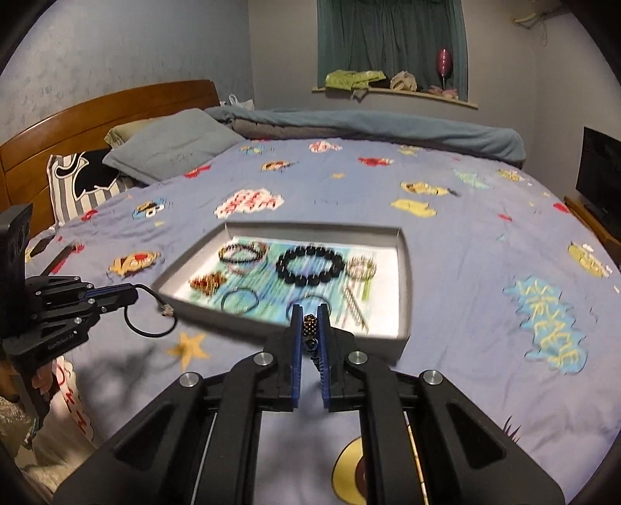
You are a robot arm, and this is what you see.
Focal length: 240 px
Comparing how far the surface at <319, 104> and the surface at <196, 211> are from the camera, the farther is the surface at <319, 104>.
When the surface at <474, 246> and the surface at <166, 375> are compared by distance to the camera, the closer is the surface at <166, 375>.
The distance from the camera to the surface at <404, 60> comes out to 1.872 m.
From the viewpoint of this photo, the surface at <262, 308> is 0.262 m away.
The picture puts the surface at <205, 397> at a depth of 0.061 m.
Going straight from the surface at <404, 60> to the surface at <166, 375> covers 3.135 m.
